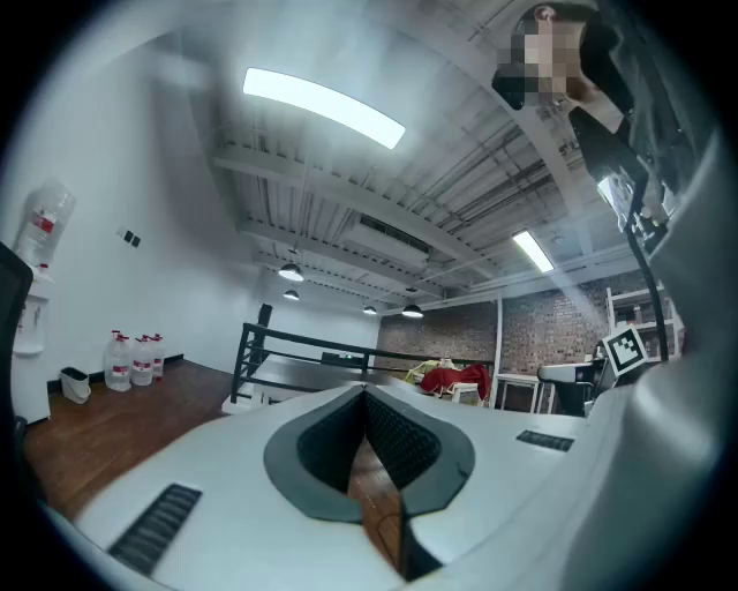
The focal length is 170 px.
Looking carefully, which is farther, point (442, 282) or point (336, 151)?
point (442, 282)

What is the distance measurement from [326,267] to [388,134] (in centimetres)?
453.5

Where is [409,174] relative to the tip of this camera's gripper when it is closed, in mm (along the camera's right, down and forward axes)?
(480, -1509, 1724)

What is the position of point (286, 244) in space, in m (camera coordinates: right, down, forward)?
(-1.717, -1.062, 3.342)

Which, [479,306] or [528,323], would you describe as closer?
[528,323]

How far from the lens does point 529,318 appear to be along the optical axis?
2.733 meters

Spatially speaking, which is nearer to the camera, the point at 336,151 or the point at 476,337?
the point at 336,151

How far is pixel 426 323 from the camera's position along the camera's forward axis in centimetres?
558.2

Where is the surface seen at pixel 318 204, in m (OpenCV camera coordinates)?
(-0.823, -1.474, 2.598)

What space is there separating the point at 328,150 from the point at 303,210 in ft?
4.337

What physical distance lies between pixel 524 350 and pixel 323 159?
4.613 m

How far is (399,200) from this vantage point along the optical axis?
2.268 metres

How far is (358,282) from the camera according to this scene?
6.075m

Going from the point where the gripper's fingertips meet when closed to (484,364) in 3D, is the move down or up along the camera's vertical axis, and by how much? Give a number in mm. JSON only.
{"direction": "down", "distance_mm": 1384}

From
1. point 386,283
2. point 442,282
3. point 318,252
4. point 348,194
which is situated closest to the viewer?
point 348,194

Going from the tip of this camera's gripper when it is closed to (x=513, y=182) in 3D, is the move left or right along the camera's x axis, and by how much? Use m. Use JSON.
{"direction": "right", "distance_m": 1.695}

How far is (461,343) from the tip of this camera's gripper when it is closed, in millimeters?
4809

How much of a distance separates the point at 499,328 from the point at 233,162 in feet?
17.400

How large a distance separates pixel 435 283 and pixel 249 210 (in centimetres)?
497.0

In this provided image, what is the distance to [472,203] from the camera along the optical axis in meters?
2.015

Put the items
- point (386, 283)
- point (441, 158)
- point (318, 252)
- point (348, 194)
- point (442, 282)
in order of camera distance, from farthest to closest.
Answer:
point (386, 283), point (442, 282), point (318, 252), point (348, 194), point (441, 158)

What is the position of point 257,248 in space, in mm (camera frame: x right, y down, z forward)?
(-3325, -1389, 4593)

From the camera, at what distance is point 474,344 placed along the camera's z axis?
377.5cm

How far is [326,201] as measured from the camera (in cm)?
250.0

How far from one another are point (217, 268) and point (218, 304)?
888 millimetres

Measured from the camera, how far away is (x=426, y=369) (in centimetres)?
209.0

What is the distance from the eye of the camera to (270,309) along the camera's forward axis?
2.697m
